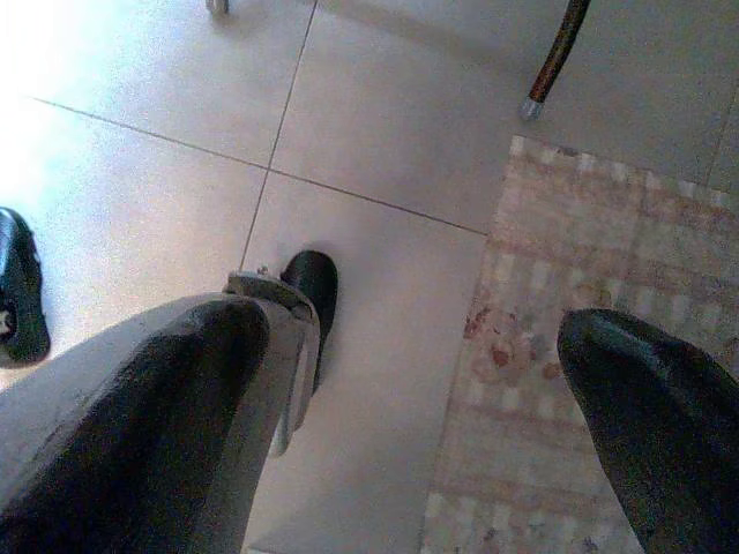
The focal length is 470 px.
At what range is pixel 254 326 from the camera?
99 millimetres

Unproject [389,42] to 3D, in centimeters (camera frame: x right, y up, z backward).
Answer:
(2.7, 29.7, -60.0)

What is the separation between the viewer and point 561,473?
65.2 cm

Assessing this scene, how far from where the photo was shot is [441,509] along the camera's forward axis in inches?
25.21

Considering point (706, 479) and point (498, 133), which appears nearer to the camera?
point (706, 479)

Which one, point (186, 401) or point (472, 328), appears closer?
point (186, 401)

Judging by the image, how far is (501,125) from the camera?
0.622 m

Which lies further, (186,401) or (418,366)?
(418,366)

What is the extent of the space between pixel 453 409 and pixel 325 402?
17.4cm

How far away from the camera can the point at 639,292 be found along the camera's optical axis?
2.120ft

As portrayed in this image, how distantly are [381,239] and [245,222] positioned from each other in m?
0.177

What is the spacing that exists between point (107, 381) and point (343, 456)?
60.8cm

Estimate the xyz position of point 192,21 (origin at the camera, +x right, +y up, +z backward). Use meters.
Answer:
(-0.219, 0.313, -0.579)

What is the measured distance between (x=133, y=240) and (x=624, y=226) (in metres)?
0.652

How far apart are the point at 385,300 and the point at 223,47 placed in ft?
1.252

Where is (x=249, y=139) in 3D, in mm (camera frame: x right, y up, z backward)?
(-151, 171, -596)

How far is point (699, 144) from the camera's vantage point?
64.2 centimetres

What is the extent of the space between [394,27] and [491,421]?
0.538 meters

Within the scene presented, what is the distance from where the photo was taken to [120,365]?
0.066 metres

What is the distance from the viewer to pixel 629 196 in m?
0.640

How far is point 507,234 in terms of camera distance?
0.631 metres
